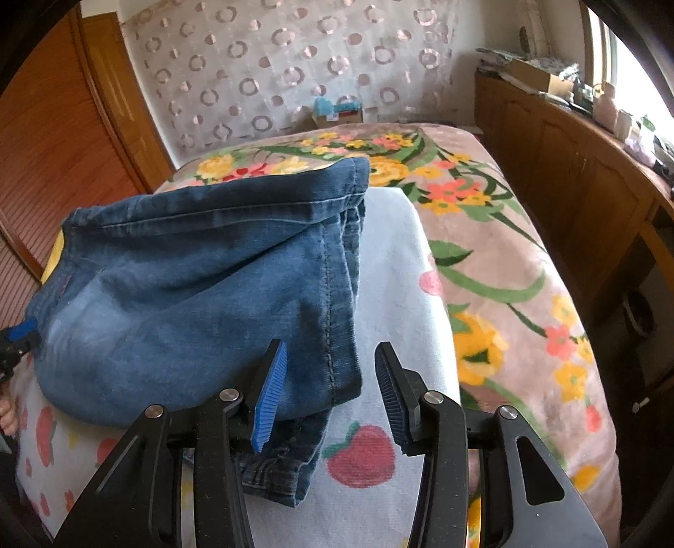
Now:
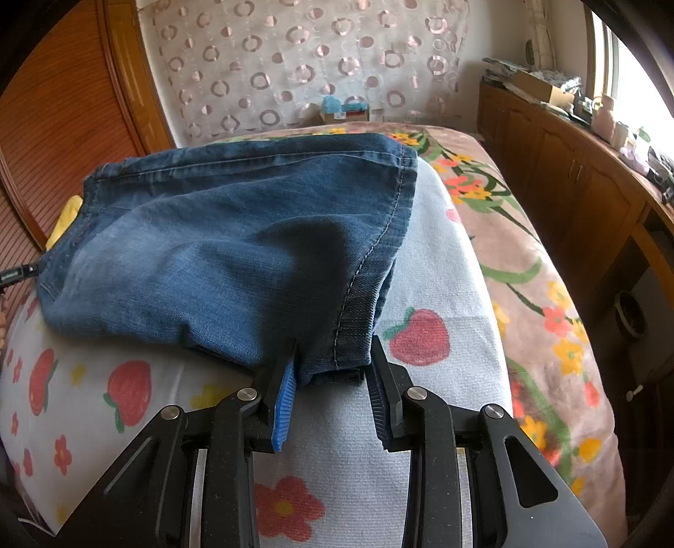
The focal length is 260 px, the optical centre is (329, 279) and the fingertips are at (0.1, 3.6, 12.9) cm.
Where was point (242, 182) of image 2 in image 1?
[187, 242]
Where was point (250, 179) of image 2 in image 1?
[193, 239]
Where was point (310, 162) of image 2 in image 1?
[248, 216]
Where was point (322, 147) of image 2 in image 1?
[260, 199]
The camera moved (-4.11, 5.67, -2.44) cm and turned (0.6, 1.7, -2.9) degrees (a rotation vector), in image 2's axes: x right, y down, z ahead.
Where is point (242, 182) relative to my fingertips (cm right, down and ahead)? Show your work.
Match in image 1: (187, 242)
Lens distortion: too large to triangulate
Depth ~ 19.1 cm
Right of the camera ~ -7.1 cm
Down from the camera ~ -7.8 cm
From the fingertips = (right, down, depth) - fingertips = (-7.1, -7.8, 19.1) - (0.1, 3.6, 12.9) = (-7.2, -11.4, 6.2) cm
If I closed now, would that point be between the fingertips? no
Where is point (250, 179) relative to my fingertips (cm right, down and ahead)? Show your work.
Match in image 1: (193, 239)
Lens distortion: too large to triangulate
Depth ~ 20.6 cm
Right of the camera ~ -6.9 cm
Down from the camera ~ -8.6 cm
From the fingertips = (right, down, depth) - fingertips = (-6.9, -8.6, 20.6) - (0.1, 3.6, 12.9) = (-7.0, -12.2, 7.7) cm
If I closed now, would that point be between the fingertips? no
